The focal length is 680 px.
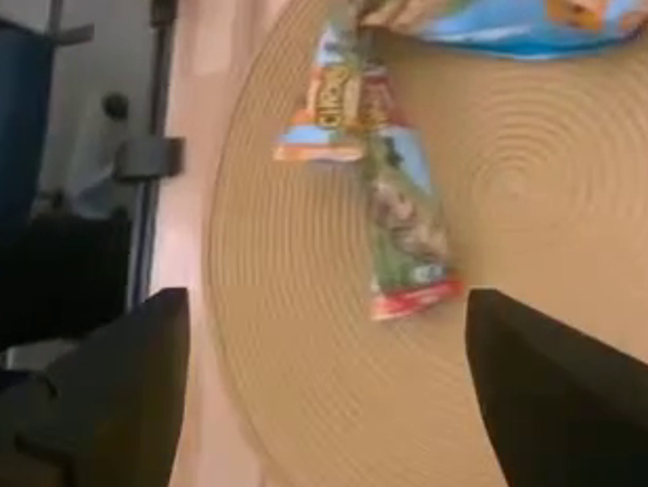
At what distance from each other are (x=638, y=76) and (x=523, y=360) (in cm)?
23.3

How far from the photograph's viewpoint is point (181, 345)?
0.097 meters

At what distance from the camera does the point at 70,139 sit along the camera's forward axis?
192.5 centimetres

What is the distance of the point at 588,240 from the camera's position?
0.930 ft

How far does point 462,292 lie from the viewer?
1.009 ft

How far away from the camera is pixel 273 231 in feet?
1.220

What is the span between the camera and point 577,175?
0.290 metres

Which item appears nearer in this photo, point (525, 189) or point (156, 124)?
point (525, 189)

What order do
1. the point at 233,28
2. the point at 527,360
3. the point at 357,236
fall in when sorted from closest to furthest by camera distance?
the point at 527,360
the point at 357,236
the point at 233,28

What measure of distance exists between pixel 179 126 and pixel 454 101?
18.7 cm

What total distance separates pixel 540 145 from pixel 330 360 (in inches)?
5.48

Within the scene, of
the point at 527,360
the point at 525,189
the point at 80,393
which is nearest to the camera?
the point at 80,393

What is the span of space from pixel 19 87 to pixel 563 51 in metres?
1.126

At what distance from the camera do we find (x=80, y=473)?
0.201 feet

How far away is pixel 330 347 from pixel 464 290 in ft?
0.242

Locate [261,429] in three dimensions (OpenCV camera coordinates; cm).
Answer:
(-3.3, 9.5, 35.6)

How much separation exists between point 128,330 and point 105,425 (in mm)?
23

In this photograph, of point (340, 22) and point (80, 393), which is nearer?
point (80, 393)

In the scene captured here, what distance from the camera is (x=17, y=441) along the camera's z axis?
5.9cm

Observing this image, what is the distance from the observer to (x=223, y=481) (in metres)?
0.364

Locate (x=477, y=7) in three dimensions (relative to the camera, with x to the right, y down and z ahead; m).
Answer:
(0.068, -0.105, 0.305)

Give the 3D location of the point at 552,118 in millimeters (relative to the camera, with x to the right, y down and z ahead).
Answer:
(97, -54, 299)

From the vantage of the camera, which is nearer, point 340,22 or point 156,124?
point 340,22
